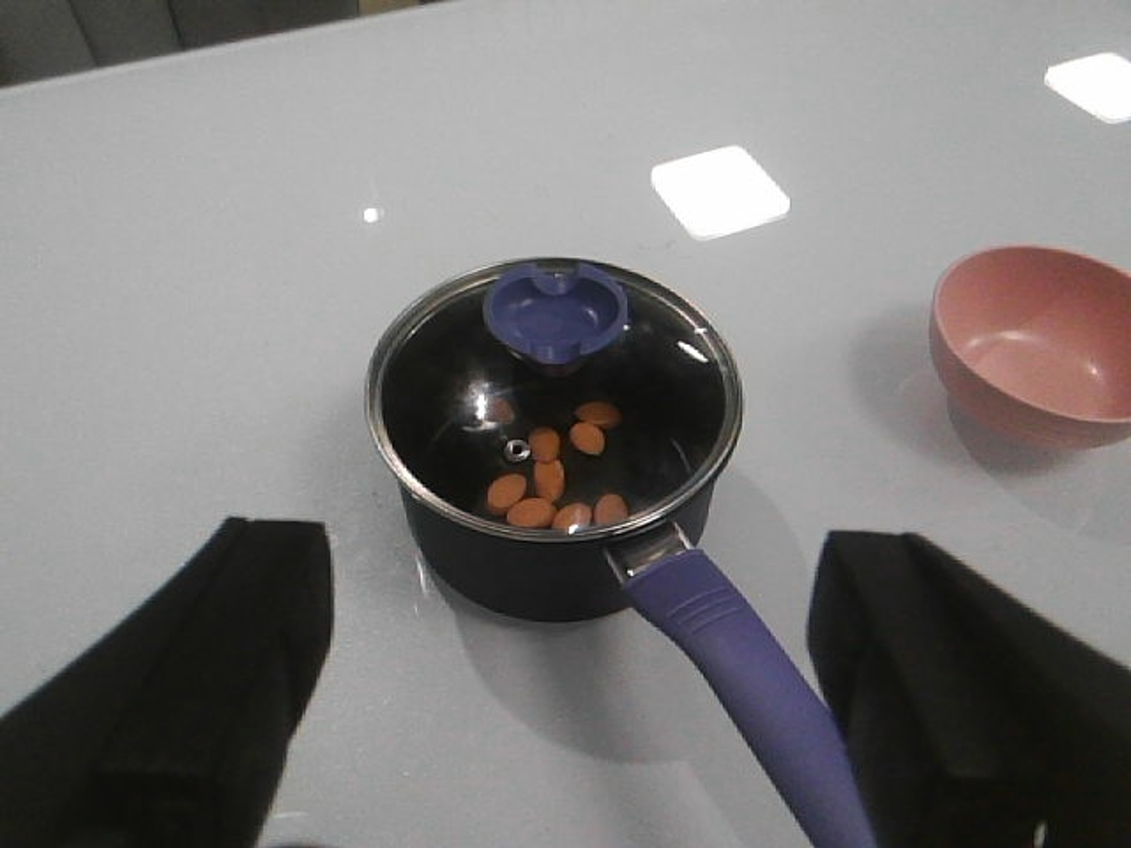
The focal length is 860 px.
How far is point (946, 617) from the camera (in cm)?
8.8
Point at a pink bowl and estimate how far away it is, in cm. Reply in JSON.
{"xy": [1031, 322], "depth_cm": 51.1}
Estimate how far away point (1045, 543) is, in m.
0.44
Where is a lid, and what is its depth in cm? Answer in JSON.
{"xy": [555, 398], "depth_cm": 48.2}
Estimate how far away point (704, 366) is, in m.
0.41
